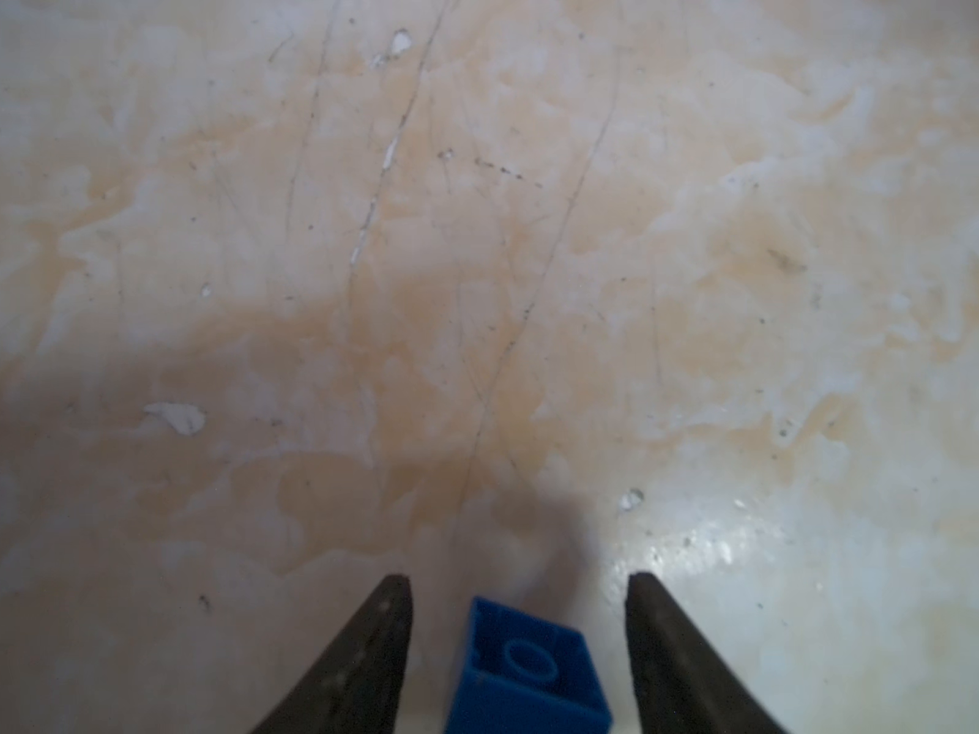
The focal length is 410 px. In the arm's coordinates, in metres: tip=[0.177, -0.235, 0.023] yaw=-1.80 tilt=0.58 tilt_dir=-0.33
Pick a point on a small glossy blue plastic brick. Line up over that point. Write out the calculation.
Small glossy blue plastic brick: pixel (524, 694)
Going straight down, the gripper lands at: (511, 565)
Gap right in the image ≈ 0.001 m
Gap up in the image ≈ -0.013 m
Image right, in the arm's axes = (cos(yaw), sin(yaw)) = (cos(-1.80), sin(-1.80)) = (-0.227, -0.974)
Image up, in the arm's axes = (-sin(yaw), cos(yaw)) = (0.974, -0.227)
Move = gap right * image right + gap up * image up = 0.001 * (-0.227, -0.974) + (-0.013) * (0.974, -0.227) = (-0.013, 0.002) m
Goal = tip + move = (0.177, -0.235) + (-0.013, 0.002) = (0.164, -0.233) m
Length of the move = sqrt((-0.013)^2 + 0.002^2) = 0.013 m
Lined up before the move (within 0.02 m)? 0.013 < 0.02, so yes
